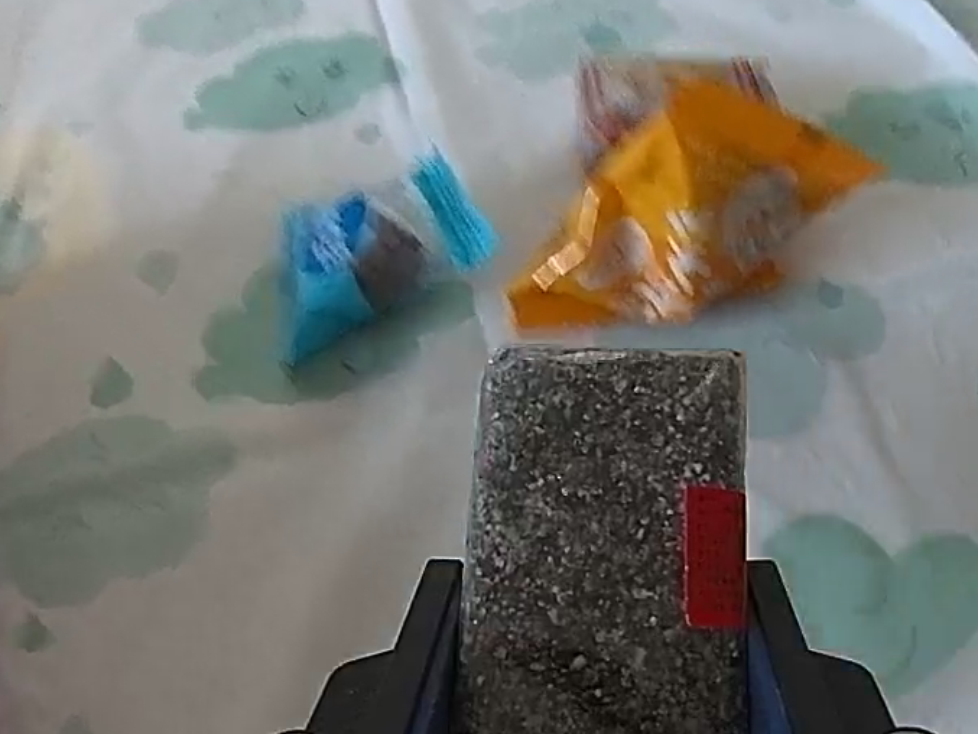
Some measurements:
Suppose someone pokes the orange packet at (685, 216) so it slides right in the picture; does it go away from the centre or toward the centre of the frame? Away from the centre.
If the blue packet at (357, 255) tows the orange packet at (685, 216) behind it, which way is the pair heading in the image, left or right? Left.
